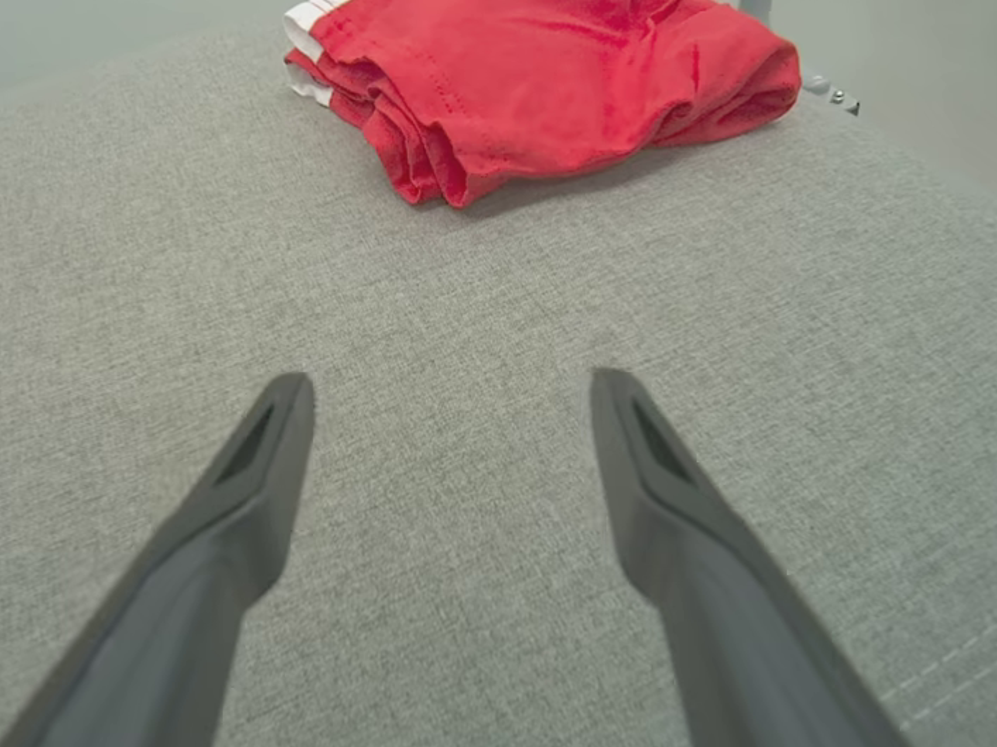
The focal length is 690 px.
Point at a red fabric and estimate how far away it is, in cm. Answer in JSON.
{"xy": [516, 65], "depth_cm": 25.0}
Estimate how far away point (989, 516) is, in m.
0.169
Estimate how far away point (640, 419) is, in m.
0.092
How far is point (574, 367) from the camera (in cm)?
19.8
